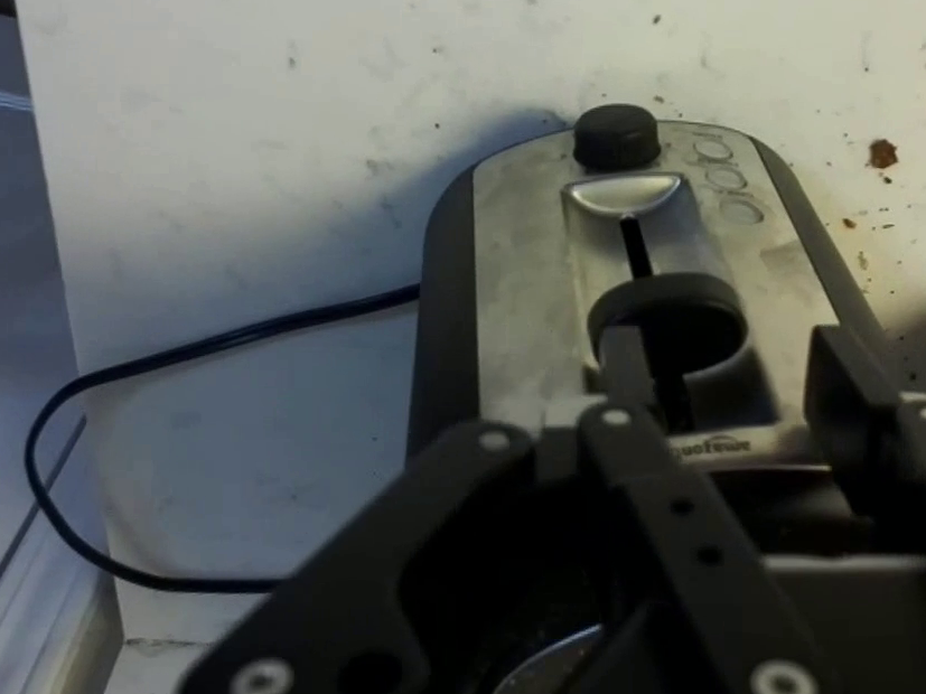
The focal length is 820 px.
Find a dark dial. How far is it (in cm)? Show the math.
Location: (615, 138)
Edges: (574, 138), (658, 138)
Apparent span = 658 - 574 = 84 px
Physical span ≈ 2.7 cm
Distance from the camera = focal length · physical span / apparent span = 820 · 2.7 / 84 = 26.4 cm
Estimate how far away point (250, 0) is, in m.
0.28
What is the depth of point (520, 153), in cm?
28.6
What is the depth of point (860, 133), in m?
0.33
